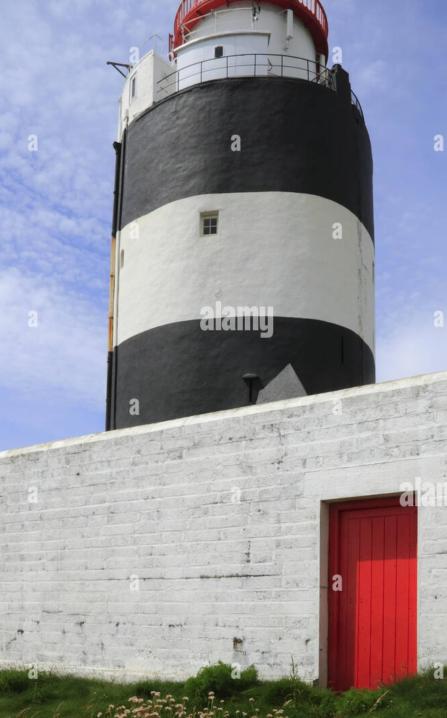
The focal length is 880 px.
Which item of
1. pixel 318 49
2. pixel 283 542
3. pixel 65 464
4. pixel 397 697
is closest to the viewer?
pixel 397 697

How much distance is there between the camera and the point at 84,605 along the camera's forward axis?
1248 cm

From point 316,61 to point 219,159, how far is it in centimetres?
489

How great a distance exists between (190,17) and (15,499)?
39.1 feet

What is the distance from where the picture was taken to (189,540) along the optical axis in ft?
36.9

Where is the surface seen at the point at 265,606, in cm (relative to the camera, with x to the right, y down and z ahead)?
(49, 289, 1030)

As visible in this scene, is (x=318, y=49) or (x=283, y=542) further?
(x=318, y=49)

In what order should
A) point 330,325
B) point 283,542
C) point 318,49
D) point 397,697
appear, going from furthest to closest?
point 318,49, point 330,325, point 283,542, point 397,697

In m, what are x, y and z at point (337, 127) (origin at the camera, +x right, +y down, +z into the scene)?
(2.31, -4.71, 17.77)

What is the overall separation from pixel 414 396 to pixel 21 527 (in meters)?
7.23

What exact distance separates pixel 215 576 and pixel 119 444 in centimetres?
259

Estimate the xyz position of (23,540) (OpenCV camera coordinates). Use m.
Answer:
(-3.12, 2.83, 13.76)

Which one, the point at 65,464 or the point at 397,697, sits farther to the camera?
the point at 65,464

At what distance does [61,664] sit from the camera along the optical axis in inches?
495

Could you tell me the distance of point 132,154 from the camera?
739 inches

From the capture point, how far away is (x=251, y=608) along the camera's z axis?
10.4m

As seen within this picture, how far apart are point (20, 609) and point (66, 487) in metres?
2.10

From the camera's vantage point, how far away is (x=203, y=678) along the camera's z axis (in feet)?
32.0

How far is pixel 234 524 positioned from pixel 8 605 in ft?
16.1

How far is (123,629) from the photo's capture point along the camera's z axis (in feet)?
38.8

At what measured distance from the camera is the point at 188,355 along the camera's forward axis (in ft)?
53.1

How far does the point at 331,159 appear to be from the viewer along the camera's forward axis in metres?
17.4

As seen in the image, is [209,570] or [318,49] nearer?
[209,570]
